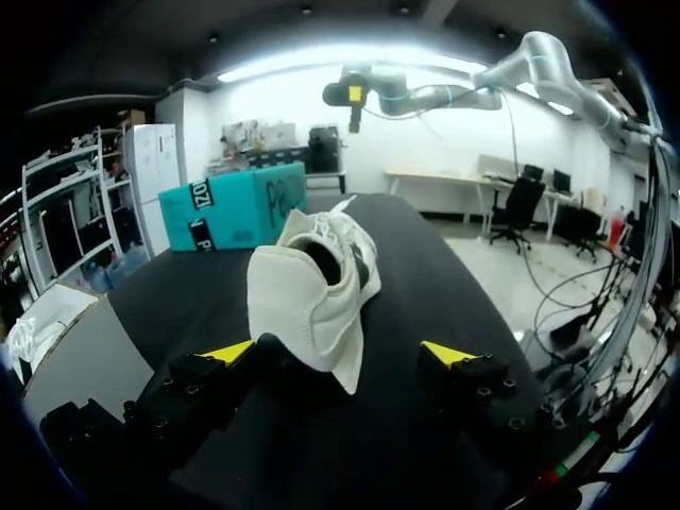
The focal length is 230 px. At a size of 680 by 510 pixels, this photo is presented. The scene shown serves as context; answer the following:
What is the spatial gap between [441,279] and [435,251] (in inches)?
4.27

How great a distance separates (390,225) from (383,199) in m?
0.359

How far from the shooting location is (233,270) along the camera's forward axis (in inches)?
14.02

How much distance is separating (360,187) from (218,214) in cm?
289.9

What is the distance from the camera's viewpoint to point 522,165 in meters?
2.543

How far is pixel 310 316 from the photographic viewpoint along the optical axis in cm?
11.8

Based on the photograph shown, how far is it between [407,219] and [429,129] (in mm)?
2865

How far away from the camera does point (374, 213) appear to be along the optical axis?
66.4 centimetres

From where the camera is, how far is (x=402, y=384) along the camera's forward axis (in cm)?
16.3

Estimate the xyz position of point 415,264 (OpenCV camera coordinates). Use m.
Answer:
(0.126, 0.006, 0.360)

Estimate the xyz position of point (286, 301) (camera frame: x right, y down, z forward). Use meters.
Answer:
(-0.028, 0.021, 0.114)

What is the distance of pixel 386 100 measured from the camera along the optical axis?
56.5 centimetres

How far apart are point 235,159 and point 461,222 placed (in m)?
3.661

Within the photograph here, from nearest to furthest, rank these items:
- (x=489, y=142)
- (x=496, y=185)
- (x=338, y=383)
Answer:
1. (x=338, y=383)
2. (x=496, y=185)
3. (x=489, y=142)

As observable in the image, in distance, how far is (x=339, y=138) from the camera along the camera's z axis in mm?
2638

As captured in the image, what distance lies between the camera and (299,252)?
0.116 metres

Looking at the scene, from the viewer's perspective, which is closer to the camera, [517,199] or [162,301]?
[162,301]

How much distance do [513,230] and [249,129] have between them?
162.85 inches

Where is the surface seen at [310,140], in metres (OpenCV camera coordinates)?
(-0.372, -1.515, 2.536)

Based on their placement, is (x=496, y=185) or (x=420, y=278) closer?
(x=420, y=278)

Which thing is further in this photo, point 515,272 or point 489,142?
point 489,142

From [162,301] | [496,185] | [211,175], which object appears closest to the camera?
[162,301]

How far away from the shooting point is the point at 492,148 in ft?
8.391
